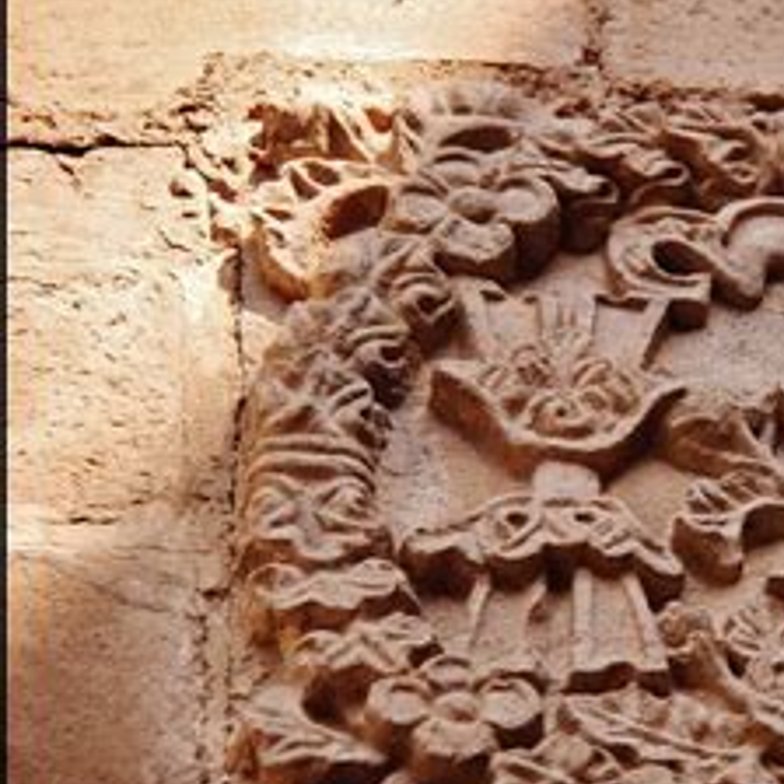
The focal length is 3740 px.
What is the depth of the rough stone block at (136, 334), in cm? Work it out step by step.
Edge pixels: (118, 148), (115, 521)
Real span ~ 36.1 cm
Span in the image = sqrt((118 - 115)**2 + (521 - 148)**2) = 373 px
Depth = focal length * real span / span in the image = 3740 * 36.1 / 373 = 362.0 cm
